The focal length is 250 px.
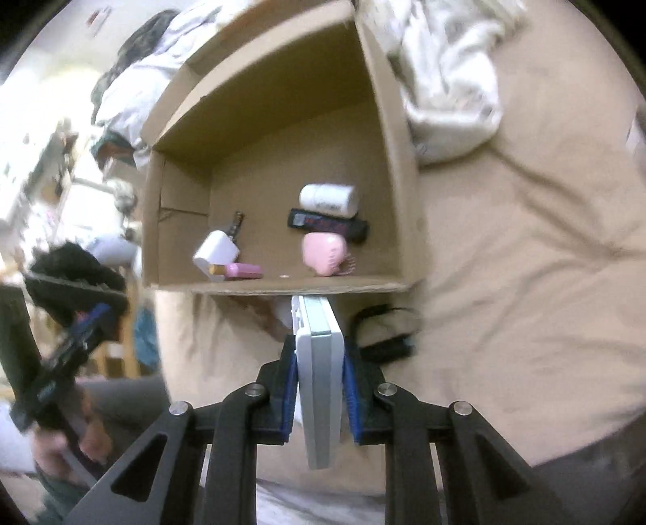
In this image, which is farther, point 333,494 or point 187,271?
point 187,271

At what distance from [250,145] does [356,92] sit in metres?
0.15

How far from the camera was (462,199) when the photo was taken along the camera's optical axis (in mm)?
174

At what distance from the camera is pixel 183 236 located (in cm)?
27.1

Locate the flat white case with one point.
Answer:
(319, 364)

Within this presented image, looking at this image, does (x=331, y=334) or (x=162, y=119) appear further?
(x=162, y=119)

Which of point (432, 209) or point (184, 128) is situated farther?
point (184, 128)

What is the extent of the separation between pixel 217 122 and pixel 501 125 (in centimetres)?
29.2

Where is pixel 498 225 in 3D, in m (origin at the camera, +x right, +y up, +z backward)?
(0.140, 0.044, -0.158)

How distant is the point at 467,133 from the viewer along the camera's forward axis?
149 mm

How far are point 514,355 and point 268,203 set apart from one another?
27.5 centimetres

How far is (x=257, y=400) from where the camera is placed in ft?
0.24

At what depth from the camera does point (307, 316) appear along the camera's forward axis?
4.30 inches

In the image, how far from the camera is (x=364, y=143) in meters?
0.20

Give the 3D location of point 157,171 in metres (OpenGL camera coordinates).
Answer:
(-0.196, 0.130, -0.230)

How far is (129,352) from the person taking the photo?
1106mm

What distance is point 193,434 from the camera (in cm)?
6.0

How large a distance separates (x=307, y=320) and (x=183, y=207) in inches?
10.14
